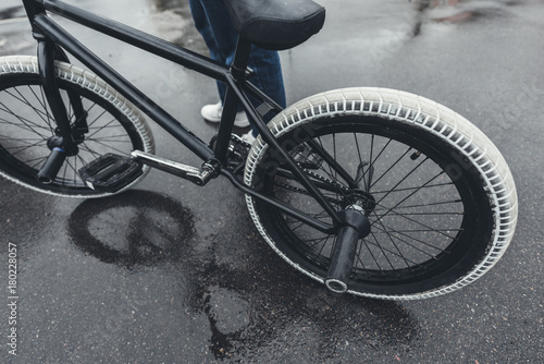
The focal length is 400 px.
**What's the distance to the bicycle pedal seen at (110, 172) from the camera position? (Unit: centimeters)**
82.4 centimeters

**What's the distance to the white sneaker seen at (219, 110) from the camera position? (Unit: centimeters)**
110.7 centimeters

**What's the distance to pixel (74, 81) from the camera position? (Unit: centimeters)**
72.2 centimeters

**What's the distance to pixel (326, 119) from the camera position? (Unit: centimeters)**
57.7 centimeters

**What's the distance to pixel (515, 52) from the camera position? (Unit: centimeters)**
137.8 centimeters

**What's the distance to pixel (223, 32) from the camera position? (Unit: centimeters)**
79.5 centimeters

